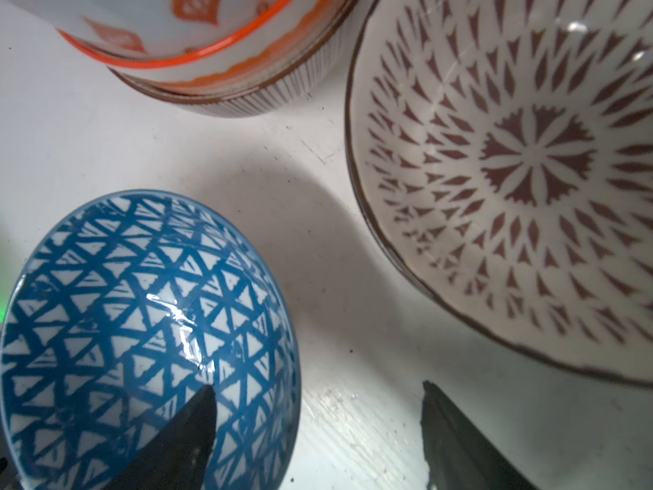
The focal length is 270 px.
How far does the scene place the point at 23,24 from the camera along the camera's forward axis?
17.2 cm

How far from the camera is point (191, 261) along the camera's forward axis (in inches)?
4.97

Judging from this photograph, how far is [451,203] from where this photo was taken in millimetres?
101

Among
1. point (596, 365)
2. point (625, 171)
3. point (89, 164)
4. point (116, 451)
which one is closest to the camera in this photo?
point (596, 365)

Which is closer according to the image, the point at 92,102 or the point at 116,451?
the point at 116,451

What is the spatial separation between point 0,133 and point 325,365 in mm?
247

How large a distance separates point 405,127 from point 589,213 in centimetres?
6.4

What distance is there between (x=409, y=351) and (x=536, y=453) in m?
0.065

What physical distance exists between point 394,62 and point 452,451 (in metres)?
0.106

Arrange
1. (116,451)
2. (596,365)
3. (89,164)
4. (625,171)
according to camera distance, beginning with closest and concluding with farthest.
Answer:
(596,365)
(625,171)
(116,451)
(89,164)

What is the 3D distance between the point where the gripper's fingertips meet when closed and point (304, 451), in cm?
6.3

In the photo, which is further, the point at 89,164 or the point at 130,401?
the point at 89,164

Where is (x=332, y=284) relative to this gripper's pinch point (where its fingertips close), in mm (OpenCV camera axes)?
(5, -31, 42)

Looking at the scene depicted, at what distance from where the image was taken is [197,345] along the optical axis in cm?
13.6

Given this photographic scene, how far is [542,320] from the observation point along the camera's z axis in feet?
0.242

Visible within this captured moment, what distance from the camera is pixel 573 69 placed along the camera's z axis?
9.3cm

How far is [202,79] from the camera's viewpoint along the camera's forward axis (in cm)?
7.4

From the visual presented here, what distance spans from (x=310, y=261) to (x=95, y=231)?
0.293ft

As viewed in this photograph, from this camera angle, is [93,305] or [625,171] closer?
[625,171]

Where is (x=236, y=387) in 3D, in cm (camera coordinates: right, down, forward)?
(-4.3, 6.3, 13.0)

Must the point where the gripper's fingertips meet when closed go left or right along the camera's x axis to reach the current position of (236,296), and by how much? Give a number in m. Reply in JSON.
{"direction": "left", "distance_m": 0.041}

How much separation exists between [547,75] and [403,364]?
0.392 ft

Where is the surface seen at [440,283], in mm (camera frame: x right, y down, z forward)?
(30, 9, 73)

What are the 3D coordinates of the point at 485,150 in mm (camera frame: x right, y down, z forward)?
(59, -33, 103)

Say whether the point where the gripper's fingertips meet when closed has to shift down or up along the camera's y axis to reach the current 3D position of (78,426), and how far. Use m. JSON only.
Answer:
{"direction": "down", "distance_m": 0.020}

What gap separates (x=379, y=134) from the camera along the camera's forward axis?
8.4cm

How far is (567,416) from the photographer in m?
0.122
